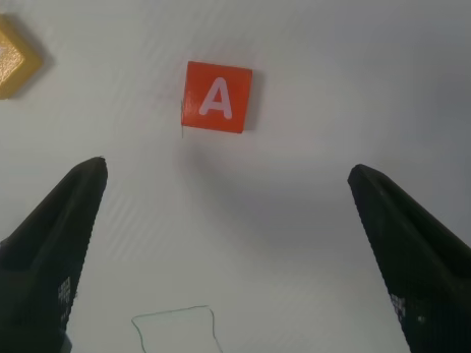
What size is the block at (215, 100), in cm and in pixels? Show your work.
Physical size ~ 2.9 cm
Endpoints: (212, 129), (220, 65)
Size in the image = sqrt((220 - 212)**2 + (129 - 65)**2) = 64 px
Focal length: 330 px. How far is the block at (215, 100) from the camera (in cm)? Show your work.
Depth = focal length * physical size / size in the image = 330 * 2.9 / 64 = 15.0 cm
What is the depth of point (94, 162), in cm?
11.8
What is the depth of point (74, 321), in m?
0.208
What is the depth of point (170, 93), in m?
0.169
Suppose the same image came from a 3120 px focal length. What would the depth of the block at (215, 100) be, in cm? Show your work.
Depth = focal length * physical size / size in the image = 3120 * 2.9 / 64 = 141.4 cm
